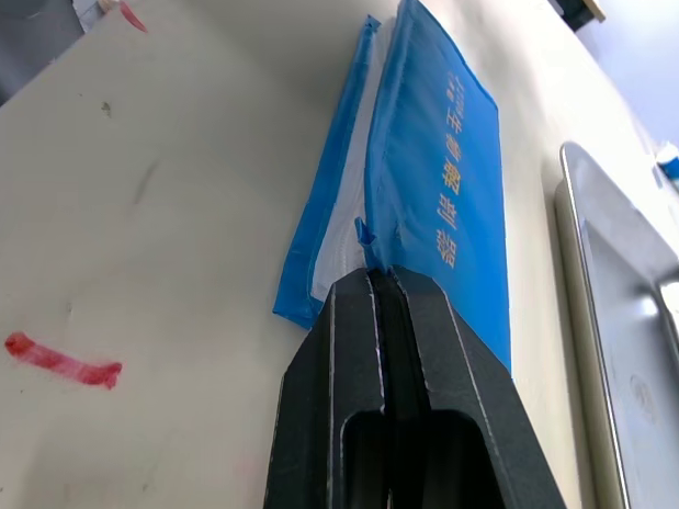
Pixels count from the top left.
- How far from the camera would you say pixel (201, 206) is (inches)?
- 5 inches.
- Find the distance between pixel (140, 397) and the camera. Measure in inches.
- 4 inches.
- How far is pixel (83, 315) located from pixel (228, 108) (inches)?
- 3 inches.
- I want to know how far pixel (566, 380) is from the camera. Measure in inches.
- 9 inches.
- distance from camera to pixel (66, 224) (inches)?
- 4 inches.
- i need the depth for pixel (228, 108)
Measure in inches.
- 6 inches.
